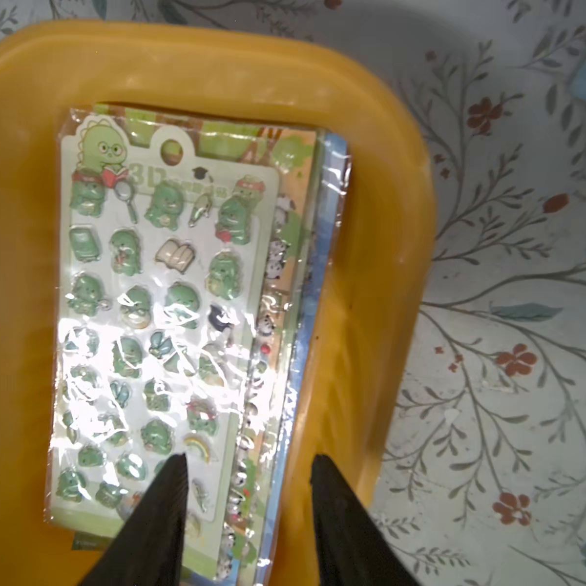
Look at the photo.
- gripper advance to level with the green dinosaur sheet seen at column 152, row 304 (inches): 2
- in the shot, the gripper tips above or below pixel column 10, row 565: above
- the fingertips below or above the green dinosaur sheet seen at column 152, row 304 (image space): below
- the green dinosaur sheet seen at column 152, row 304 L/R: left
